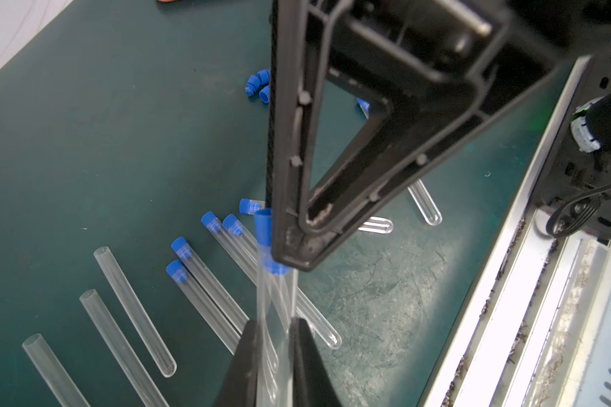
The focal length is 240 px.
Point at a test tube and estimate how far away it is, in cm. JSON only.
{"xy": [158, 349], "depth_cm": 22.9}
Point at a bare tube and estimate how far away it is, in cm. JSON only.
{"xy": [57, 379], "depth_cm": 23.3}
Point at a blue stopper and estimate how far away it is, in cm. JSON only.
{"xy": [176, 270], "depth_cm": 24.2}
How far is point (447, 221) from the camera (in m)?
0.232
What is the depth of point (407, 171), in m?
0.063
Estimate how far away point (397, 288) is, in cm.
22.1
